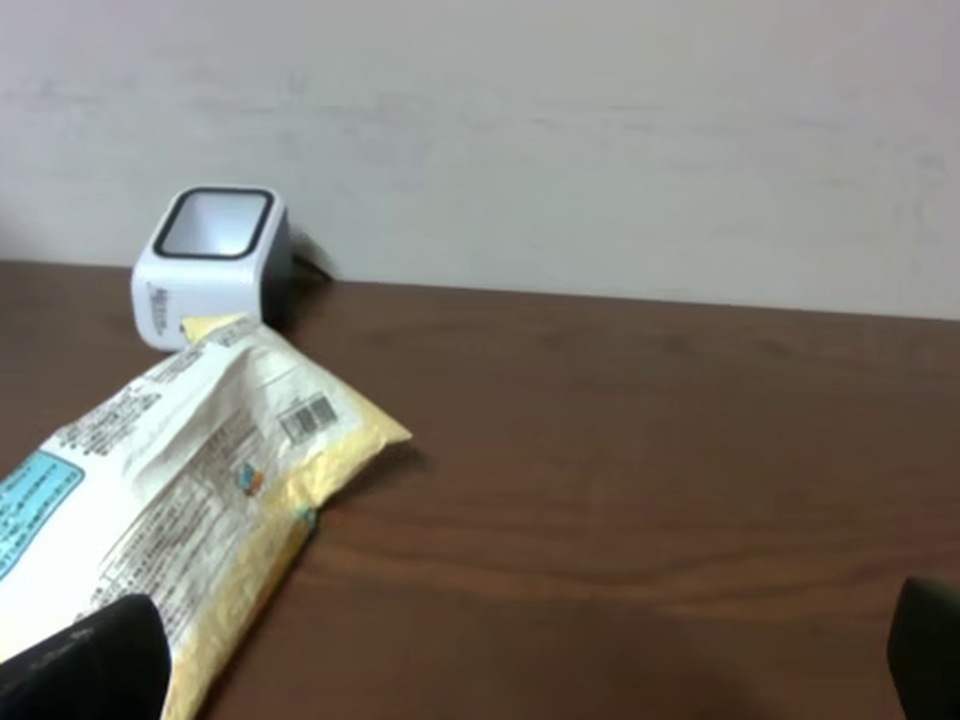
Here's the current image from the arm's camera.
Along the gripper's pointing direction, the packet lies ahead of the fingertips by 161 mm.
The lateral move that lines the hand up with the packet is 136 mm to the left.
